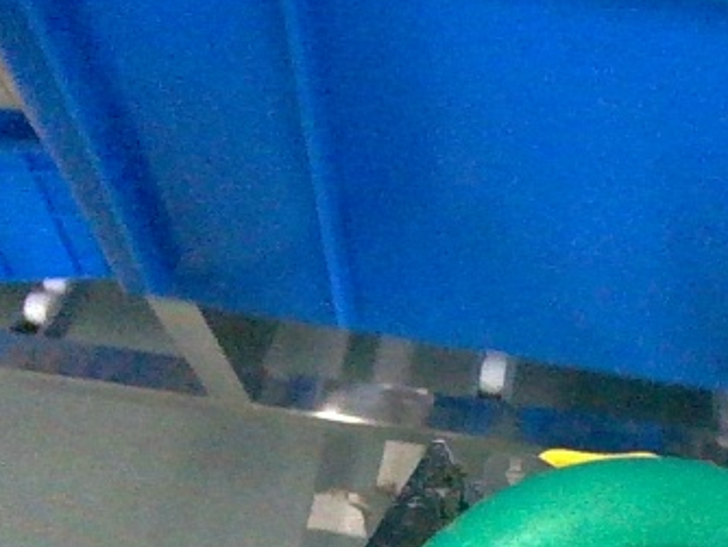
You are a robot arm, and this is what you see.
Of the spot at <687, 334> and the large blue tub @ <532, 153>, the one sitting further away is the spot at <687, 334>.
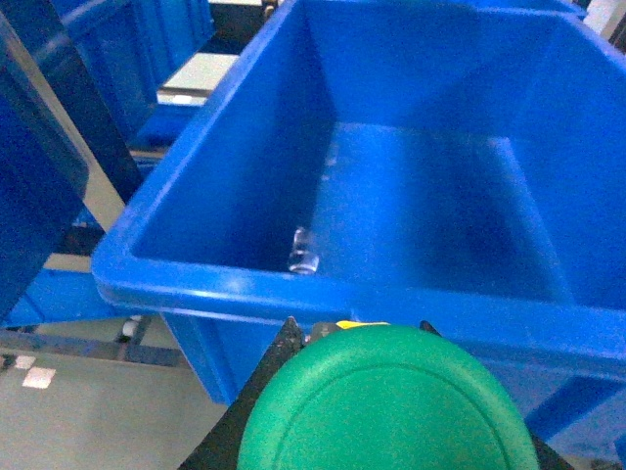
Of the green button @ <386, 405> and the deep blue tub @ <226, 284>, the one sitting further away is the deep blue tub.
